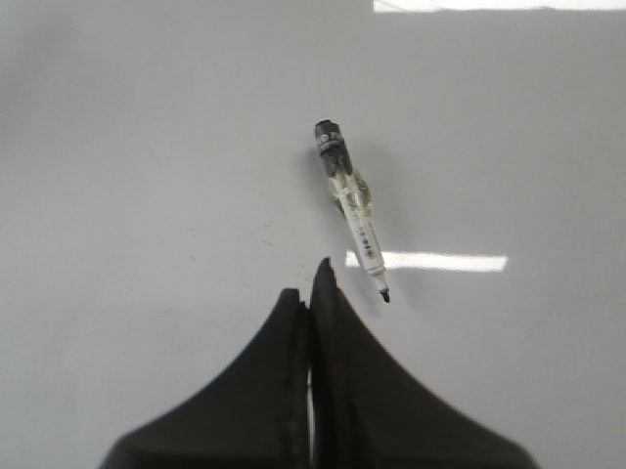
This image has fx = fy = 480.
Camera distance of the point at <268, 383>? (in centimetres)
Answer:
Maybe 7.7 cm.
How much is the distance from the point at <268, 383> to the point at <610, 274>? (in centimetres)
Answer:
roughly 36.4 cm
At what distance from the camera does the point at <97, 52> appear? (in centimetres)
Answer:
38.1 cm, roughly.
